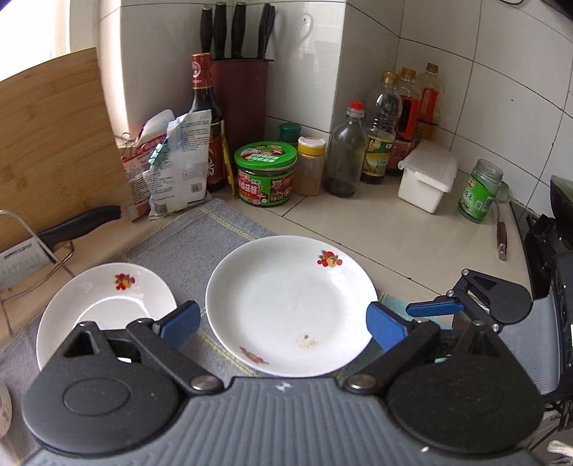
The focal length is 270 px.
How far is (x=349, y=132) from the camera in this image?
15.93 inches

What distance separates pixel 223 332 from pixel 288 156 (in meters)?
0.29

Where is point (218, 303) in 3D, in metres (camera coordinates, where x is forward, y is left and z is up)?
(0.266, 0.067, -0.065)

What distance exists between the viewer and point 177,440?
37 mm

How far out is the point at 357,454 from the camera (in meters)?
0.04

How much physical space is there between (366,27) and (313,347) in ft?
1.77

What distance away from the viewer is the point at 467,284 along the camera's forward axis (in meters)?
0.20

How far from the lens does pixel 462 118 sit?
0.60 meters

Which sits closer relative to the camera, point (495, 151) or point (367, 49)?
point (367, 49)

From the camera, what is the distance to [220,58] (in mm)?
408

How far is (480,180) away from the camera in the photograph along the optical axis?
418mm

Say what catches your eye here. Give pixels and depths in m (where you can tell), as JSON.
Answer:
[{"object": "green-lidded sauce jar", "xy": [265, 174], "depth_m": 0.399}, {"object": "soy sauce bottle", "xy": [216, 150], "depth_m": 0.417}, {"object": "bamboo cutting board", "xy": [53, 143]}, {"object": "knife block", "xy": [237, 96], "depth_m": 0.412}]

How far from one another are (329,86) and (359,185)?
0.21 metres

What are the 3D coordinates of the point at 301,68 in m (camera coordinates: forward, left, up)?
(0.406, -0.032, 0.307)

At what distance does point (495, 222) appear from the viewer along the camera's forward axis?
1.589ft

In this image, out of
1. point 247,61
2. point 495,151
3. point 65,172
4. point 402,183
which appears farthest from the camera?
point 495,151

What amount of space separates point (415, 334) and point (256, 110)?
1.572 ft

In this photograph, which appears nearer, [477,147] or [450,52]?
[450,52]
